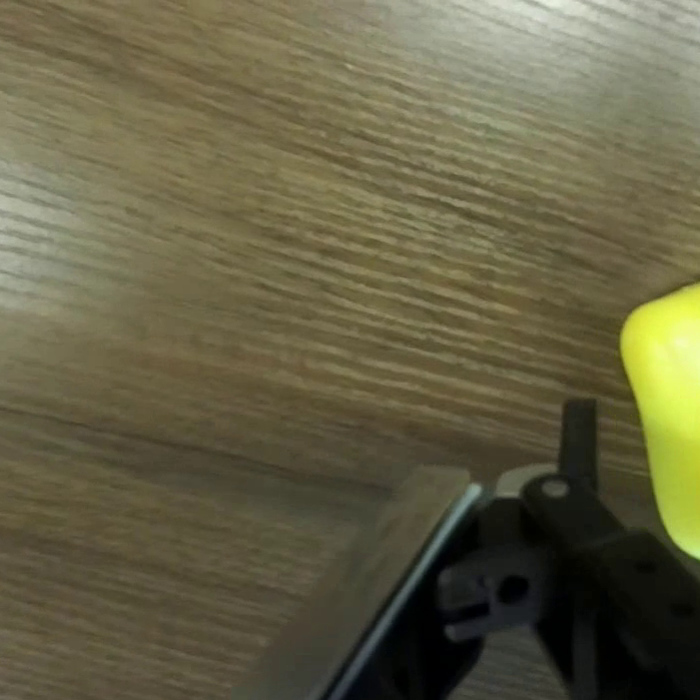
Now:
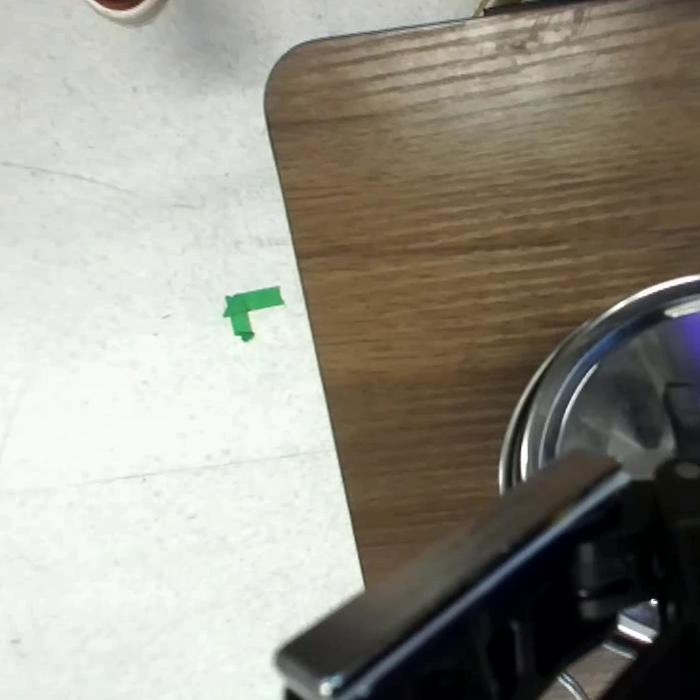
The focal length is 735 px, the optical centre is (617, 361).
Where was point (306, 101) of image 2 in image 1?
out of view
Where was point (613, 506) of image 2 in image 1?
on the gripper
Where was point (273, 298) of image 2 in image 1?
out of view
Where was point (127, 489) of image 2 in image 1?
out of view
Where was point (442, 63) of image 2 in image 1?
out of view
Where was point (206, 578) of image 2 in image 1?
out of view
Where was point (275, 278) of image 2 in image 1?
out of view
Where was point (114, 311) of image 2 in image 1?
out of view
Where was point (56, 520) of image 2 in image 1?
out of view
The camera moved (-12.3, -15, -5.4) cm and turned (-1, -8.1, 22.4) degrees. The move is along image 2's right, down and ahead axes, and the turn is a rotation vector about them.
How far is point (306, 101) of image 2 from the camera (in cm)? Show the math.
In image 1: out of view, so can't triangulate
Depth by eye ≈ 19.6 cm
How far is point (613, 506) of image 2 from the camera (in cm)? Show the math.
In image 1: it moves with the camera, so can't triangulate
Depth by eye ≈ 12.5 cm
